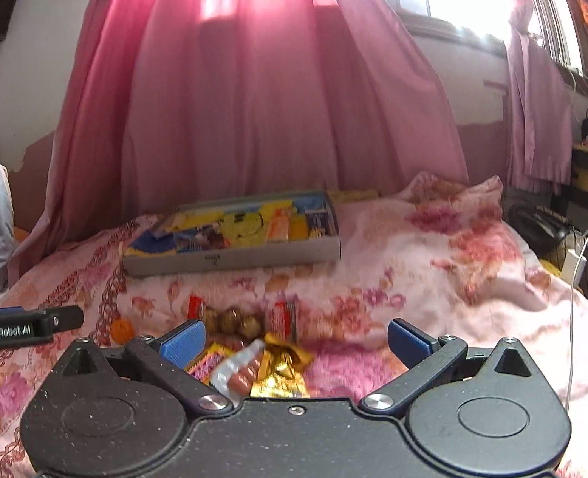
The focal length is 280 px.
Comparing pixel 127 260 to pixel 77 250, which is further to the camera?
pixel 77 250

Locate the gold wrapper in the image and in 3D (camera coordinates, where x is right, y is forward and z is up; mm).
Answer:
(282, 370), at (-13, 292, -148)

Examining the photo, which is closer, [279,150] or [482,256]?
[482,256]

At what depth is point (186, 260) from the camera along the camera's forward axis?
0.408m

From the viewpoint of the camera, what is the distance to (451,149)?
19.16 inches

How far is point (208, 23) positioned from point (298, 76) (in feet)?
1.061

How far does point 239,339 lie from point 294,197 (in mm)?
376

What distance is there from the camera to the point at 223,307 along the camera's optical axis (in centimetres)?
36.7

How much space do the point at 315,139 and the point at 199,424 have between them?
69.4 cm

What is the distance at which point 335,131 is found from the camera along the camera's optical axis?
674 millimetres

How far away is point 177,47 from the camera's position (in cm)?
55.5

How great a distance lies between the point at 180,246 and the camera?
1.683ft

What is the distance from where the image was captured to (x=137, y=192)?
2.272 ft

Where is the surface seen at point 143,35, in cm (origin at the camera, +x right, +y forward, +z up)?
(-36.5, 47.8, 50.2)

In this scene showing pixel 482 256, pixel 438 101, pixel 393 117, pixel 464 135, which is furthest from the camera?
pixel 464 135

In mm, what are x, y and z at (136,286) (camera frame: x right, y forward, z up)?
(-260, 410, -75)

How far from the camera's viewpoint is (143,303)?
0.379 meters

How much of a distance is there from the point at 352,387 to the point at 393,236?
0.848ft
